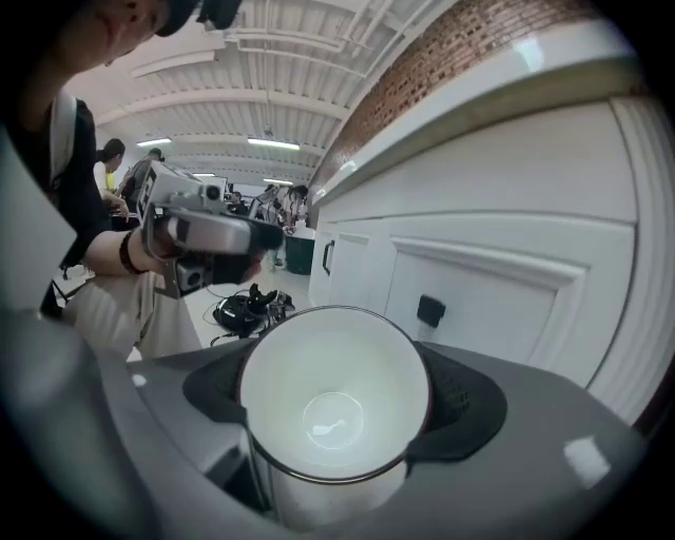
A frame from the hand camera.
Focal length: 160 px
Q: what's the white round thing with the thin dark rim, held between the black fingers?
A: It's a white cup or bowl, seen from above.
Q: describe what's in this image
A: A gripper holds a white cup or bowl next to white cabinets, while a person on the left holds a handheld device and other people are in the room behind.
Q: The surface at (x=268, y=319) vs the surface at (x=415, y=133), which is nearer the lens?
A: The surface at (x=415, y=133).
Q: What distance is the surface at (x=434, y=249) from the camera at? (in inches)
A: 6 inches.
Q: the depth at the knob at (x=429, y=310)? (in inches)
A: 6 inches.
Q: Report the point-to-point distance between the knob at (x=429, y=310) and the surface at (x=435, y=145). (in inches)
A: 8 inches.
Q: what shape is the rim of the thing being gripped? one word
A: Round
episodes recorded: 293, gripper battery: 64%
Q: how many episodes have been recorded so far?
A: 293 episodes
